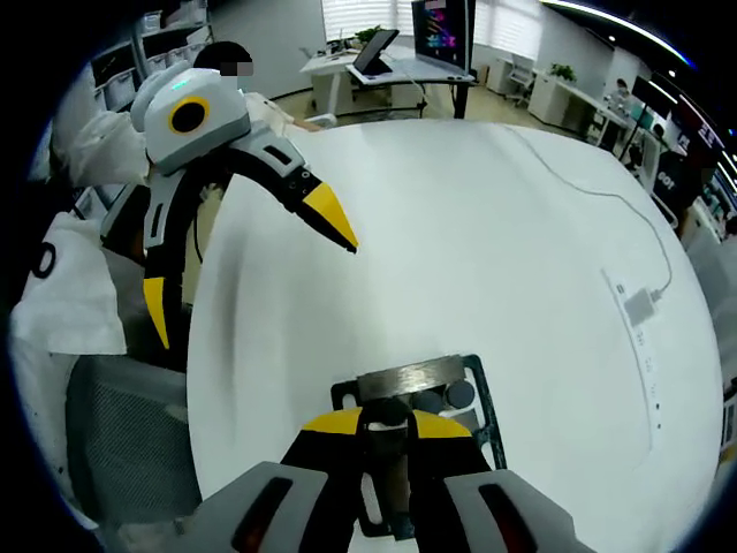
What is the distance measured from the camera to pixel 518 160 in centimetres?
36.6

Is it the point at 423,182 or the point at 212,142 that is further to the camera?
the point at 423,182

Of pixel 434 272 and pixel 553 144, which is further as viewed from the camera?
pixel 553 144

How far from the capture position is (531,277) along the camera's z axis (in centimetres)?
25.0

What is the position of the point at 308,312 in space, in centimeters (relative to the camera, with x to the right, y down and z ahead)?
(-7.2, 2.0, 24.2)

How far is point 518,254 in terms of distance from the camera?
0.27 m

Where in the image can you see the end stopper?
[387,411]

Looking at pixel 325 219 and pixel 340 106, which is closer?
pixel 325 219

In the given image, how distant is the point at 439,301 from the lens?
9.51 inches

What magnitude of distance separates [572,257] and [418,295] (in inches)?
9.33

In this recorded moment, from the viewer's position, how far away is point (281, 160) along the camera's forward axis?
5.55 inches

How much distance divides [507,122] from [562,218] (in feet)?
8.78

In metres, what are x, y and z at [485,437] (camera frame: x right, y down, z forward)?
(0.093, 0.126, 0.173)

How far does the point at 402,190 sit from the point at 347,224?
19.7 cm

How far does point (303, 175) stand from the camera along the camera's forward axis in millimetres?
148

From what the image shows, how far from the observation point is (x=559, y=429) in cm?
16.8

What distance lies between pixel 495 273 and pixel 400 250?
0.11 meters

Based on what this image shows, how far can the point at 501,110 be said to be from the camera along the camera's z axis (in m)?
2.17
